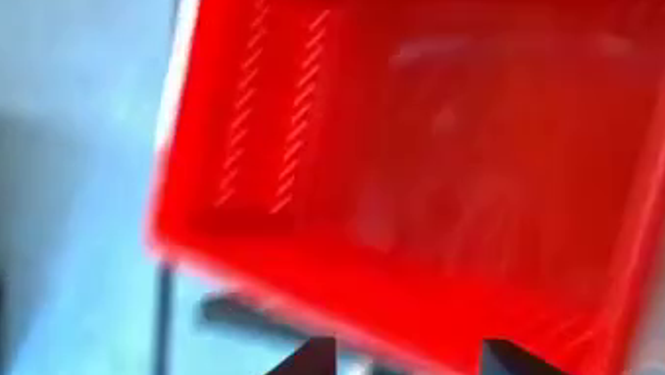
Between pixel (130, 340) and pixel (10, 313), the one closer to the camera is pixel (130, 340).
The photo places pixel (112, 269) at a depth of 6 feet.
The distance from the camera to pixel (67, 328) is 7 feet.
